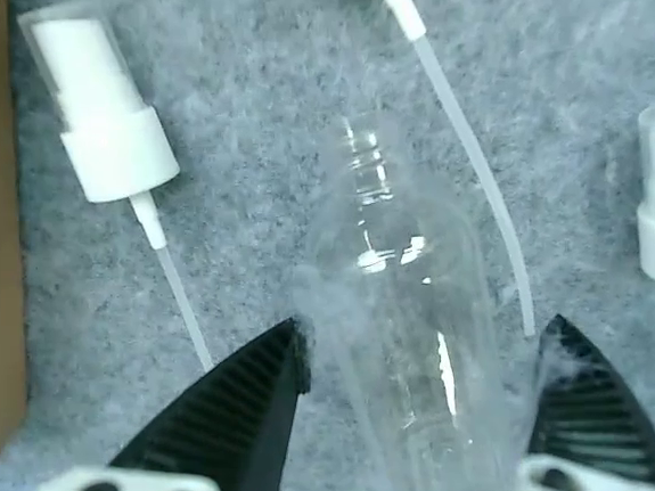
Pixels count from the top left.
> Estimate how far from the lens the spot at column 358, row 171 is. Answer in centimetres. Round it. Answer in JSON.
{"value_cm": 13}
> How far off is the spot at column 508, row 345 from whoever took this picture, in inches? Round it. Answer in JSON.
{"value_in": 6}
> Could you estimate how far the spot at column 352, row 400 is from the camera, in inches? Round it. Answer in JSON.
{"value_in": 7}
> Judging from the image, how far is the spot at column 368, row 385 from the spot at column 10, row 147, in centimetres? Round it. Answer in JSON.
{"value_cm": 12}
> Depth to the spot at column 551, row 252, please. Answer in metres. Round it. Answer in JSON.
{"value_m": 0.14}
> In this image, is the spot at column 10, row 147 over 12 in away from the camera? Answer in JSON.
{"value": false}
